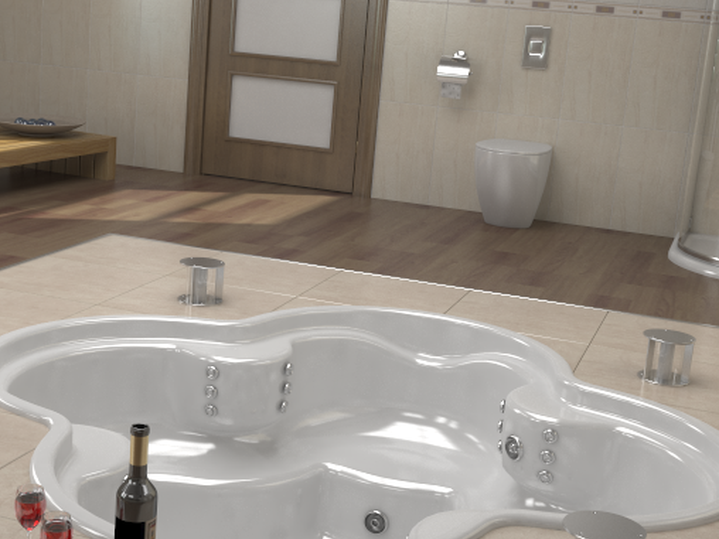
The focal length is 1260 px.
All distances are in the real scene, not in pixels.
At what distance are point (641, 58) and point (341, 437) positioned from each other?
278 cm

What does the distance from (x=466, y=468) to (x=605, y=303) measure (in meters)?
1.00

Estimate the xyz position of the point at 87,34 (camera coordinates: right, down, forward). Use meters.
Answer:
(-1.49, -1.29, 6.82)

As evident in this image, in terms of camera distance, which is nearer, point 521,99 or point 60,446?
point 60,446

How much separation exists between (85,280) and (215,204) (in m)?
1.70

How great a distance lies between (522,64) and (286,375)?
9.25 ft

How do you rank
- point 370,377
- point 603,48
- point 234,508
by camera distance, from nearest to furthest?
1. point 234,508
2. point 370,377
3. point 603,48

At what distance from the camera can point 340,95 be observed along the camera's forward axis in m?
6.46

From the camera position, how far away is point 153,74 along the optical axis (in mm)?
6738

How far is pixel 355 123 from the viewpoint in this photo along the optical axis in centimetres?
646

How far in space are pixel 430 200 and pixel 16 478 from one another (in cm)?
403

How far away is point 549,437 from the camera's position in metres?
3.44

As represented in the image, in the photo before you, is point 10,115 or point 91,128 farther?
point 91,128

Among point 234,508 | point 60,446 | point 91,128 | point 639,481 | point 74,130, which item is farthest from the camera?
point 91,128

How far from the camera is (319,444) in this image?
159 inches

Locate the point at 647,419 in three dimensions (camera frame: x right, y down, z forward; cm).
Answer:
(77, 40, 342)

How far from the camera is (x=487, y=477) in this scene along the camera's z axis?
388 cm

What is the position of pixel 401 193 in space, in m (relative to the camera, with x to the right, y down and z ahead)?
(0.21, -0.39, 6.44)

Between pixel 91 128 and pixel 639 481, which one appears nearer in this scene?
pixel 639 481

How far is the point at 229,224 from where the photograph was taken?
5487 millimetres

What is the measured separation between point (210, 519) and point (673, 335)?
57.6 inches

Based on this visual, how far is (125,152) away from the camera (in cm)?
688

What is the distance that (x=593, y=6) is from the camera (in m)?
5.98
